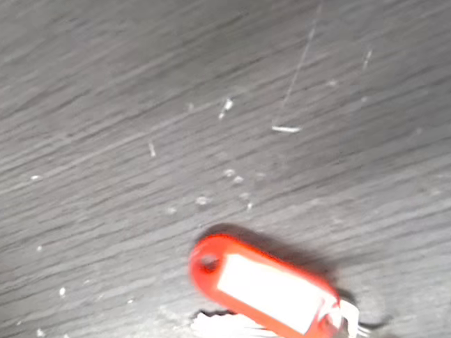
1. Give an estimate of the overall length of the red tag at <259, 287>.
My estimate is 5 cm.
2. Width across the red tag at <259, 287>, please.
Around 2 cm across.
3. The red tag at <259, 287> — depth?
I'd estimate 15 cm.
